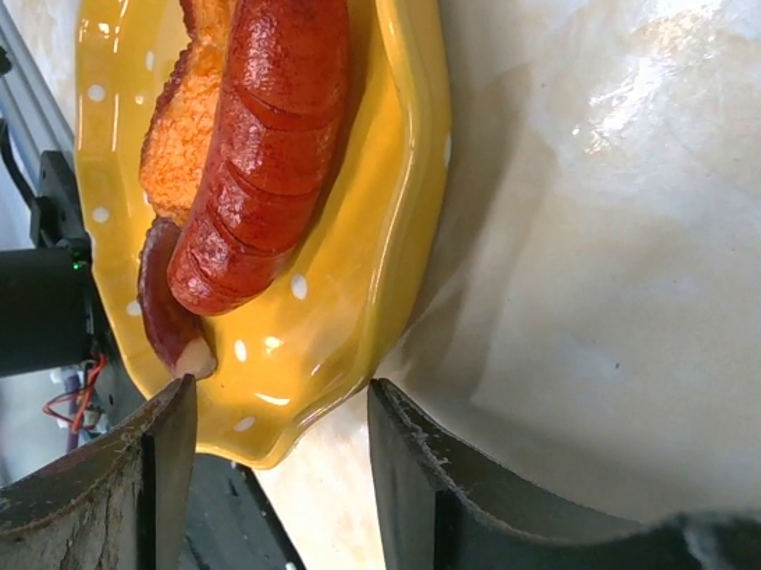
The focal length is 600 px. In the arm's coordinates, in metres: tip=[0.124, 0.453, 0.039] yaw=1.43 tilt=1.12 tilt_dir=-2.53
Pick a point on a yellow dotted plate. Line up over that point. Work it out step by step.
Yellow dotted plate: pixel (303, 342)
Where the gripper would land: (328, 382)
Offset right in the picture ≈ -0.014 m
Offset up in the picture ≈ 0.007 m
Picture right, in the arm's axes = (cos(yaw), sin(yaw)) = (cos(1.43), sin(1.43)) = (0.140, 0.990)
Picture up, in the arm's axes = (-sin(yaw), cos(yaw)) = (-0.990, 0.140)
Move = offset right * picture right + offset up * picture up = -0.014 * (0.140, 0.990) + 0.007 * (-0.990, 0.140) = (-0.009, -0.013) m
Goal = tip + move = (0.124, 0.453) + (-0.009, -0.013) = (0.115, 0.440) m
Distance to move = sqrt((-0.009)^2 + (-0.013)^2) = 0.016 m
Lined up before moving (within 0.02 m)? 0.016 < 0.02, so yes
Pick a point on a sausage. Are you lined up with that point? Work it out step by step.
Sausage: pixel (283, 82)
Where the gripper would land: (328, 382)
Offset right in the picture ≈ 0.014 m (as if seen from straight overhead; perspective puts the point's pixel left of the landing spot)
Offset up in the picture ≈ 0.070 m
Picture right, in the arm's axes = (cos(yaw), sin(yaw)) = (cos(1.43), sin(1.43)) = (0.140, 0.990)
Picture up, in the arm's axes = (-sin(yaw), cos(yaw)) = (-0.990, 0.140)
Move = offset right * picture right + offset up * picture up = 0.014 * (0.140, 0.990) + 0.070 * (-0.990, 0.140) = (-0.067, 0.024) m
Goal = tip + move = (0.124, 0.453) + (-0.067, 0.024) = (0.057, 0.477) m
Distance to move = sqrt((-0.067)^2 + 0.024^2) = 0.071 m
Lined up (within 0.02 m)? 0.071 >= 0.02, so no
